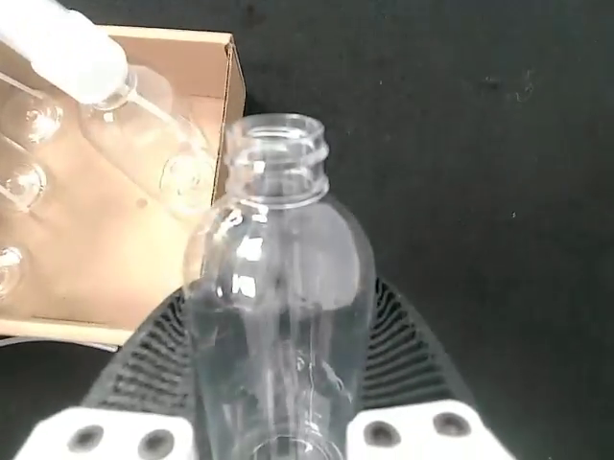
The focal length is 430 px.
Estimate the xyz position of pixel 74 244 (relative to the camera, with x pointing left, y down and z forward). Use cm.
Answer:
(13.0, 1.1, 25.2)

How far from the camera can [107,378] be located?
87mm

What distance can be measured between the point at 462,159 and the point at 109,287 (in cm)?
21.2

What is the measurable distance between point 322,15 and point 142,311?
0.702ft

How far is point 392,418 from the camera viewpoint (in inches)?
3.03

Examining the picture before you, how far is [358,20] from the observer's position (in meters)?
0.28

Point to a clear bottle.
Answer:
[278, 278]

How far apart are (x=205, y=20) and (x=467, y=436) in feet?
0.95

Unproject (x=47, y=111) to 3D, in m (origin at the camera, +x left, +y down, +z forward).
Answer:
(0.158, -0.071, 0.274)

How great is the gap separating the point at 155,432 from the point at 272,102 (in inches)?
8.82

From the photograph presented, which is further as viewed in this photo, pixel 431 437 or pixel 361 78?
pixel 361 78

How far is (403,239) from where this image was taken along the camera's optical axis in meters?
0.24

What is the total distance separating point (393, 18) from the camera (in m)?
0.28

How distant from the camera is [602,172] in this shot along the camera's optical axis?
245 millimetres

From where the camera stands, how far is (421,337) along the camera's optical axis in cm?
9.8

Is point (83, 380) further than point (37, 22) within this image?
Yes

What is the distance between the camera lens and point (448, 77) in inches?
10.51

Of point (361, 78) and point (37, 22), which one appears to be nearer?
point (37, 22)
